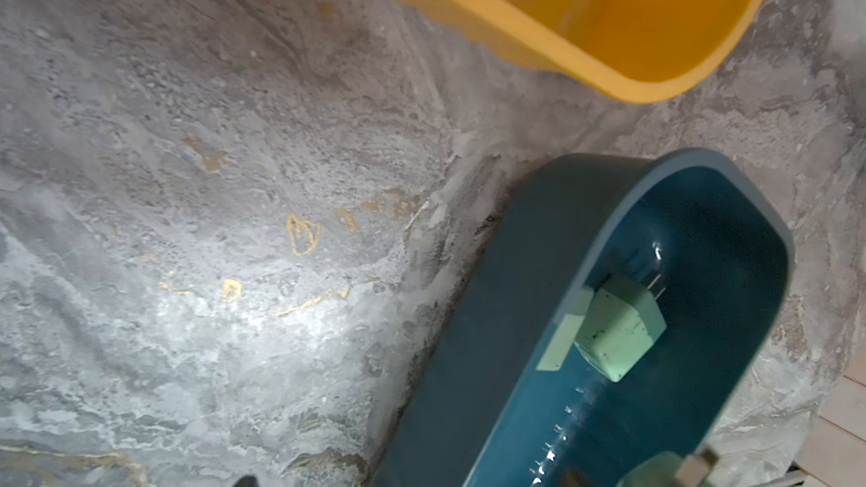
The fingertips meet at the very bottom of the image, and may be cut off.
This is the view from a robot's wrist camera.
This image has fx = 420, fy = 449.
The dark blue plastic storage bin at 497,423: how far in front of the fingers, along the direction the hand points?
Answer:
approximately 46 millimetres
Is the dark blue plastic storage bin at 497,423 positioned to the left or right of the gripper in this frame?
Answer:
right
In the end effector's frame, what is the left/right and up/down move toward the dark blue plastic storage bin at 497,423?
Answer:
31 millimetres to the right and 33 millimetres down
